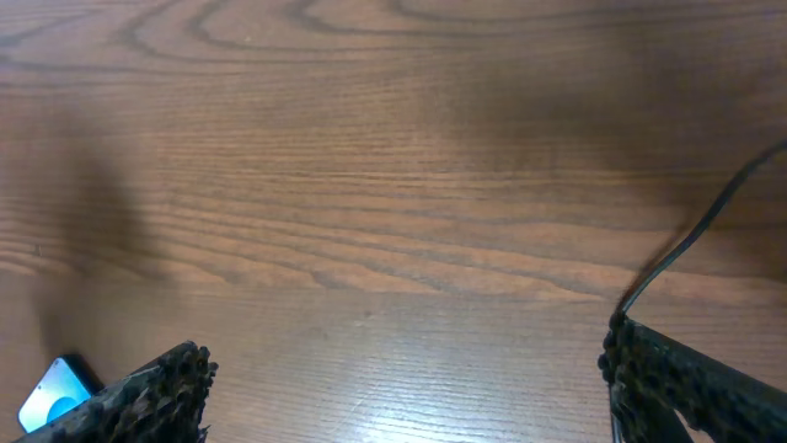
remaining gripper advance to the phone (centimetres): 18.2
left-right and up-down from the gripper axis to the phone (centimetres): left: 28.3, down: 20.6
